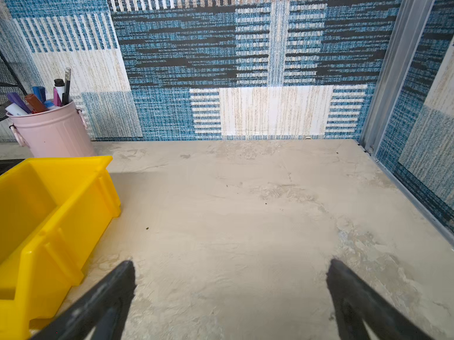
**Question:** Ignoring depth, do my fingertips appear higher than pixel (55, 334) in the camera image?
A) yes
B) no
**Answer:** A

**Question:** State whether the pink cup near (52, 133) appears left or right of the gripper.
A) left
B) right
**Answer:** A

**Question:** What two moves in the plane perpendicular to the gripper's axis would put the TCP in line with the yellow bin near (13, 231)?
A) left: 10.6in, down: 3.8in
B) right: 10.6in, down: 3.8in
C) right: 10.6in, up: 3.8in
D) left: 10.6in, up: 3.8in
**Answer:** A

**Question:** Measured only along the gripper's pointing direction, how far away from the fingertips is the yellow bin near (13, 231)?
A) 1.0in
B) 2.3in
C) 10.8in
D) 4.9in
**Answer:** D

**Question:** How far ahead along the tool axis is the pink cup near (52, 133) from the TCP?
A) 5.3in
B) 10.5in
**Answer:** B

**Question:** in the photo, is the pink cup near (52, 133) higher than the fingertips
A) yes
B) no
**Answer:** A

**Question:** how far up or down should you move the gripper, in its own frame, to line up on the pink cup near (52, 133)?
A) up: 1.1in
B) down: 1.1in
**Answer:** B

